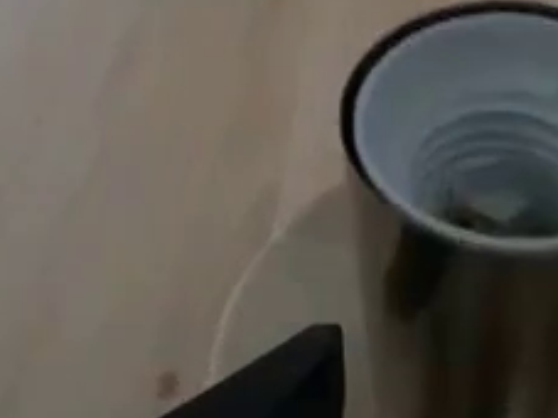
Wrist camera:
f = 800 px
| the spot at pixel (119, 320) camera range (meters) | 0.177 |
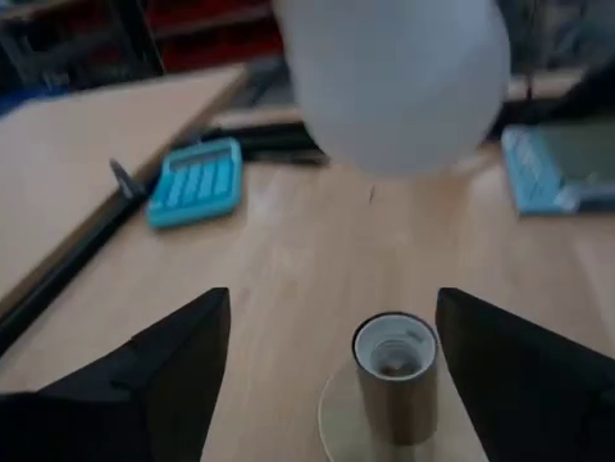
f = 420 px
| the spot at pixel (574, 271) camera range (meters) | 0.313 |
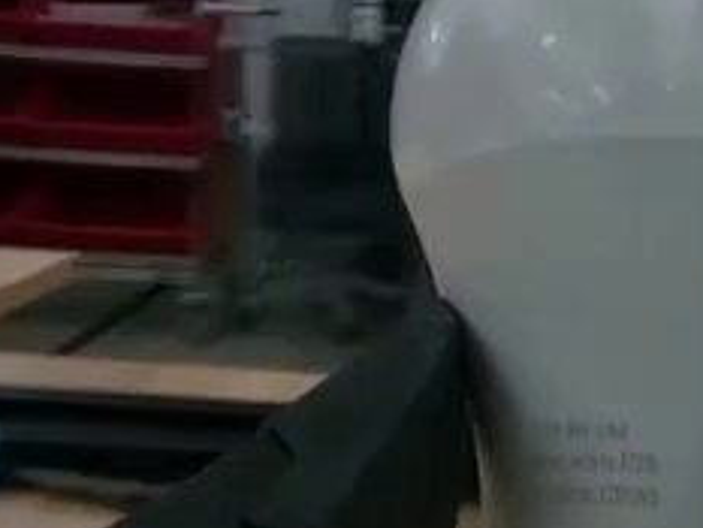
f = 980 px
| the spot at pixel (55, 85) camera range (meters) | 3.055 |
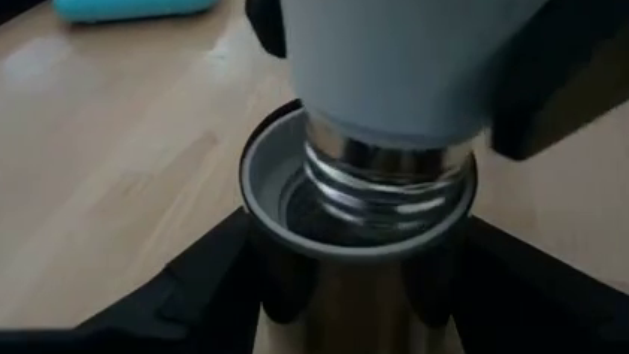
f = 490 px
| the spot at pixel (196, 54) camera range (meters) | 0.276 |
